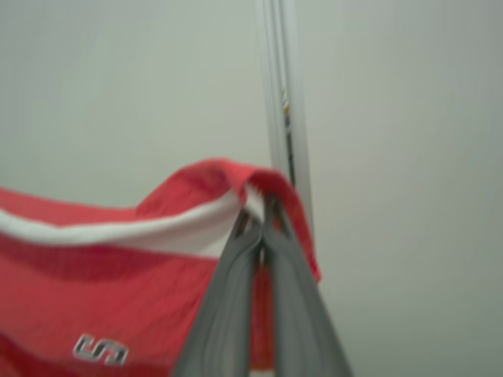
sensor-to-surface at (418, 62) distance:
17.8 inches
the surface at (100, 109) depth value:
24.8 inches
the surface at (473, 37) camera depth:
16.5 inches
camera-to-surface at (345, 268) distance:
21.6 inches
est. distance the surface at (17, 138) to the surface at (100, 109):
11.2 inches
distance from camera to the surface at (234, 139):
22.2 inches
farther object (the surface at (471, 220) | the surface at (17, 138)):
The surface at (17, 138)
